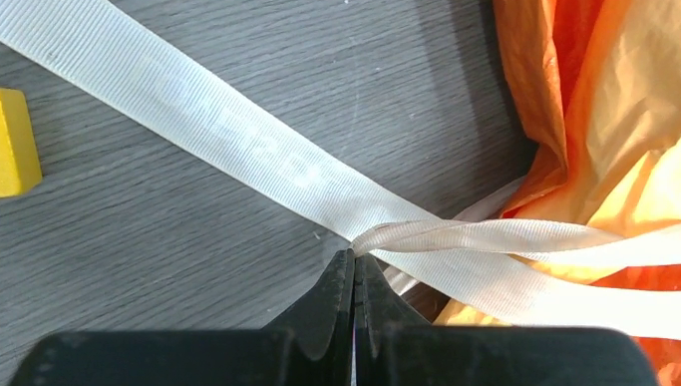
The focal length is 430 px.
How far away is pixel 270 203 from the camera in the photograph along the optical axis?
156mm

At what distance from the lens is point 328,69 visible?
0.157 metres

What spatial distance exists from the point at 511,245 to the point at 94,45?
0.459ft

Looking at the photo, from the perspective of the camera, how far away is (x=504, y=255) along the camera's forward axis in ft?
0.484

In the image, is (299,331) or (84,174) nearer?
(299,331)

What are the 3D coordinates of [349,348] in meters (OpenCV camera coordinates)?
(0.002, 0.033, 0.091)

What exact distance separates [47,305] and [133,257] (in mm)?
27

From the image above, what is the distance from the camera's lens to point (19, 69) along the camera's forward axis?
121 mm

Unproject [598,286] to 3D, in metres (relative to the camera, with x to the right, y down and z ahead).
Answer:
(0.094, 0.034, 0.150)

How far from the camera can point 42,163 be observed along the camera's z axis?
0.126 metres

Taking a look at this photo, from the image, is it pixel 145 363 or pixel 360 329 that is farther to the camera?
pixel 360 329

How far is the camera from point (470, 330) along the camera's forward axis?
1.34 inches

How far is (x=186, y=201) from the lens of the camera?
0.144m

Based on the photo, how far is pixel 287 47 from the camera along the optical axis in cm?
15.0

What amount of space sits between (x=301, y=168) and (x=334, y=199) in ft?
0.060

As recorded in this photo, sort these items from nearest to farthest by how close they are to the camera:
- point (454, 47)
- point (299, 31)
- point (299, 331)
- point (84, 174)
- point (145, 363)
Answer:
point (145, 363), point (299, 331), point (84, 174), point (299, 31), point (454, 47)

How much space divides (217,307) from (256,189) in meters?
0.044

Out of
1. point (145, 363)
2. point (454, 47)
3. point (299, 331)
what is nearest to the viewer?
point (145, 363)

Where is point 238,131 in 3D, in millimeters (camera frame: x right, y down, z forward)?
(-34, -21, 147)

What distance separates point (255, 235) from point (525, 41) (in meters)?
0.120

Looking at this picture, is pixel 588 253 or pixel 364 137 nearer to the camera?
pixel 588 253

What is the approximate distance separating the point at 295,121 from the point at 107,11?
0.064m

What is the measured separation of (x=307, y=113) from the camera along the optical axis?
15.6cm
